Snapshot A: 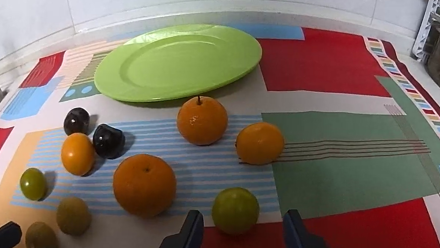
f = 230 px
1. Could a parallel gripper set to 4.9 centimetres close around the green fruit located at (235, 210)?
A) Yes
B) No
A
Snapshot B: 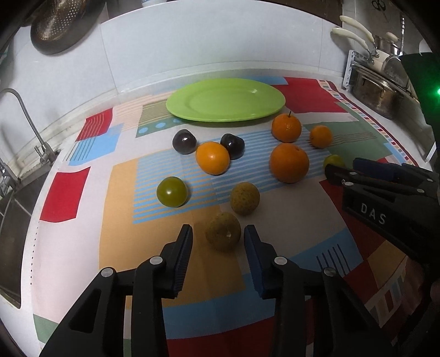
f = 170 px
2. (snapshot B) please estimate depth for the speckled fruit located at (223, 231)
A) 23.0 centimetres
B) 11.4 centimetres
B
